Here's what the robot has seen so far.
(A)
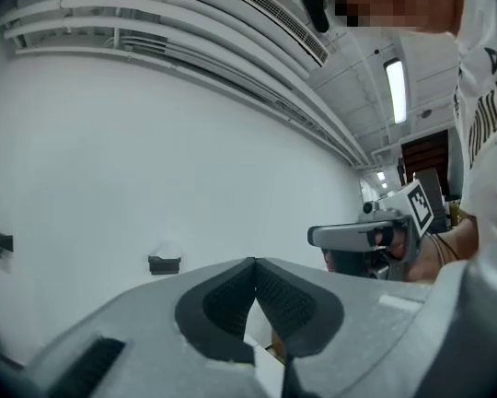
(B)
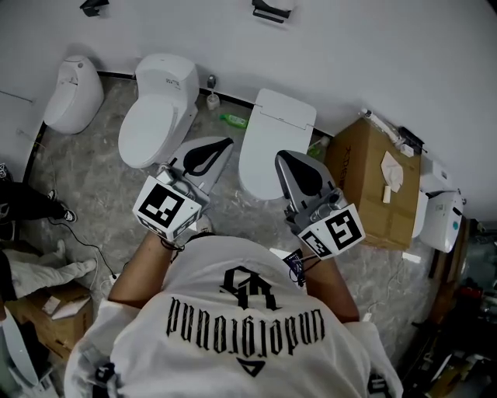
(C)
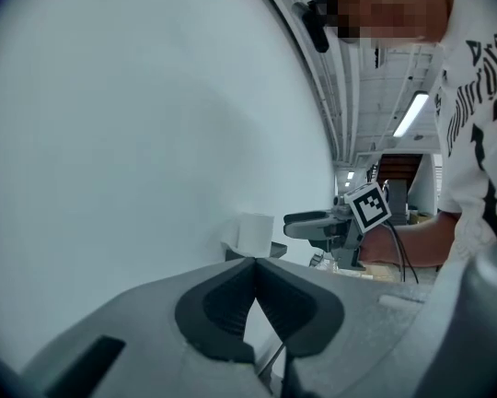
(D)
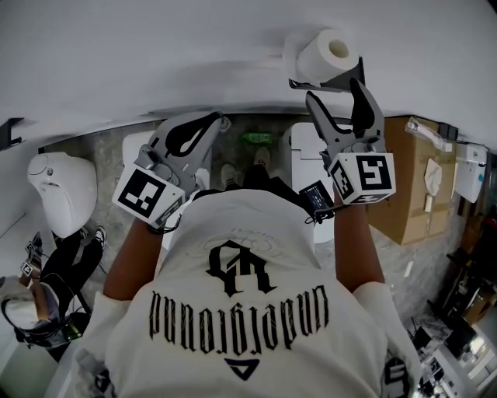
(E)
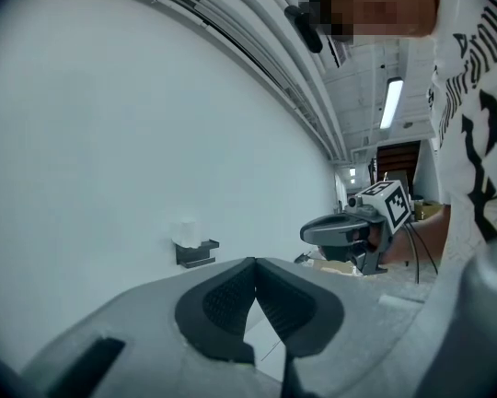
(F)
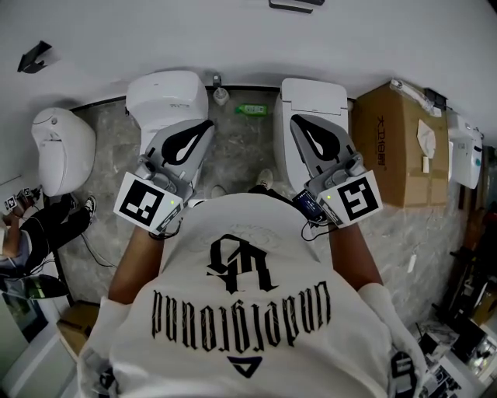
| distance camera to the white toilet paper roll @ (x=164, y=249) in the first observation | 67.3cm |
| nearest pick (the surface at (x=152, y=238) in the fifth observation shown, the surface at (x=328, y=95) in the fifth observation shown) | The surface at (x=152, y=238) in the fifth observation shown |
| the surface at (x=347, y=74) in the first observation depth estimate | 105.6cm |
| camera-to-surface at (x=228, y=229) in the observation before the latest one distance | 76.1cm |
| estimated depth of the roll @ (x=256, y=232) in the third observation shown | 31.8cm |
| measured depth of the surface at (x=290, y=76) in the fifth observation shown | 110.3cm |
